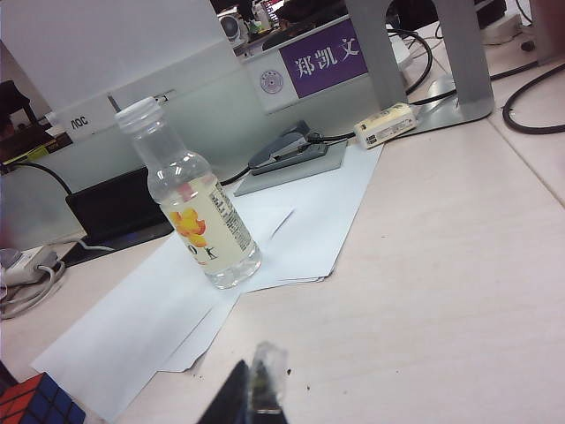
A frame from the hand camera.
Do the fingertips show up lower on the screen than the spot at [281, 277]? yes
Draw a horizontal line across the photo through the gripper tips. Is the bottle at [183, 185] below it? no
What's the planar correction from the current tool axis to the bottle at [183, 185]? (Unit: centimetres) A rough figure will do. 9 to the left; 9 down
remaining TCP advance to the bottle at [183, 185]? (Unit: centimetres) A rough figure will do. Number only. 27
